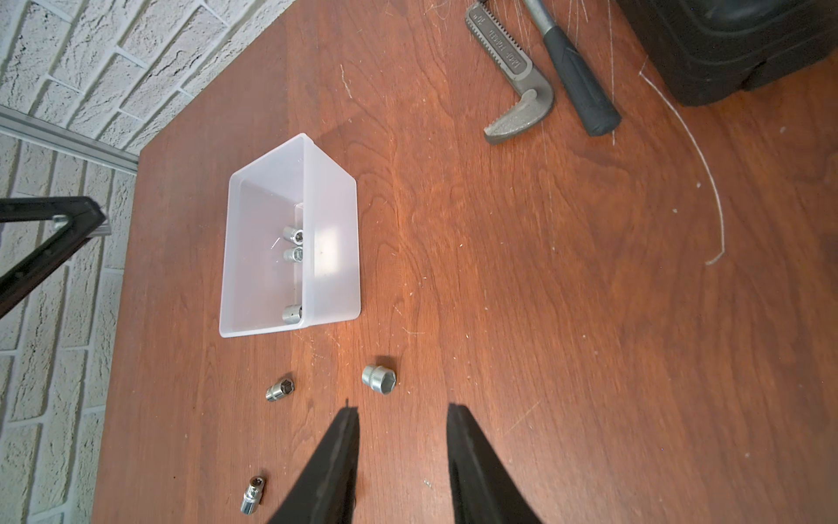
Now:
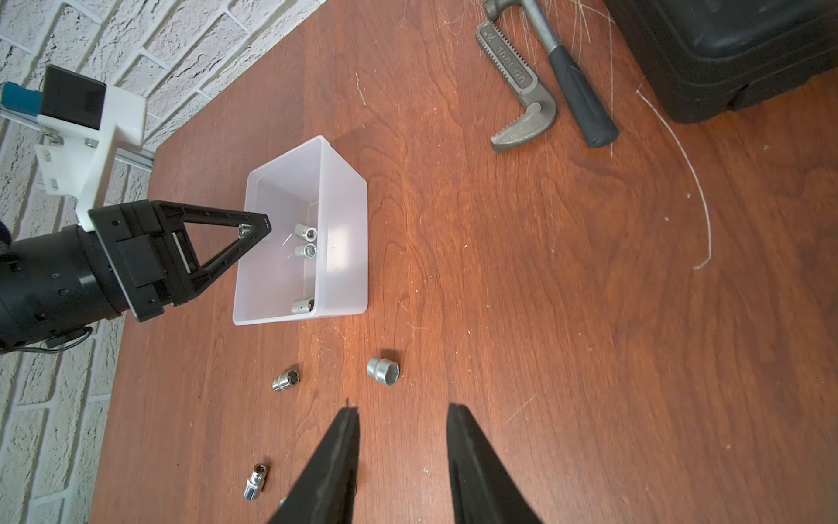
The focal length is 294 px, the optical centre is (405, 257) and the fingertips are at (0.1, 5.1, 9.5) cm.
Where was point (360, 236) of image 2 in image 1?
[350, 237]
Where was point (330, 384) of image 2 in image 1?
[325, 393]
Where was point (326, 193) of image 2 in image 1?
[311, 194]
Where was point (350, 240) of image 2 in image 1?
[339, 242]
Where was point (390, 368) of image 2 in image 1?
[386, 376]
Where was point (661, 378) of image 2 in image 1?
[673, 383]
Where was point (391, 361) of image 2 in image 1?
[387, 369]
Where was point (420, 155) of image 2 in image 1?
[410, 149]
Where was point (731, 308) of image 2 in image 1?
[748, 306]
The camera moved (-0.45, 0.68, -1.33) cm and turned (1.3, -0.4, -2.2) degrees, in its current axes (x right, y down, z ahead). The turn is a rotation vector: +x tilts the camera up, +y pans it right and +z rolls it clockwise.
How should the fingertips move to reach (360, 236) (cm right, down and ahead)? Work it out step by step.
In image 1: (350, 237)
Lens distortion: small
Without the rotation = (350, 237) rotated by (-1.3, 0.4, 2.2) degrees = (353, 242)
Shift in x = 353 - 360 = -7 px, too small to triangulate
Depth ~ 28.3 cm
Right of the camera = (x - centre x) * depth / focal length = (360 - 405) * 28.3 / 294 = -4.3 cm
Down from the camera = (y - centre y) * depth / focal length = (236 - 257) * 28.3 / 294 = -2.0 cm
From the fingertips = (right, down, depth) - fingertips = (-4.3, -2.0, 28.3) - (0.1, 5.1, 9.5) = (-4.4, -7.1, 18.8) cm
Between the fingers? no
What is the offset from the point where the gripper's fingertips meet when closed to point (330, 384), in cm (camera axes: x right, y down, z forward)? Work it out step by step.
In image 1: (325, 393)
Lens distortion: small
Without the rotation = (325, 393) rotated by (-1.3, 0.4, 2.2) degrees = (321, 398)
Shift in y = 398 - 384 = 14 px
Pixels from centre = 398 - 257 = 141 px
Depth = (focal length * move down - pixels from centre * move ahead) / shift = (294 * 0.68 - 141 * (-1.33)) / 14 = (199.92 - (-187.53)) / 14 = 387.45 / 14 = 27.7 cm
Right of the camera ~ -7.1 cm
Down from the camera ~ 11.2 cm
From the fingertips = (right, down, depth) - fingertips = (-7.1, 11.2, 27.7) - (0.1, 5.1, 9.5) = (-7.2, 6.1, 18.2) cm
Between the fingers? no
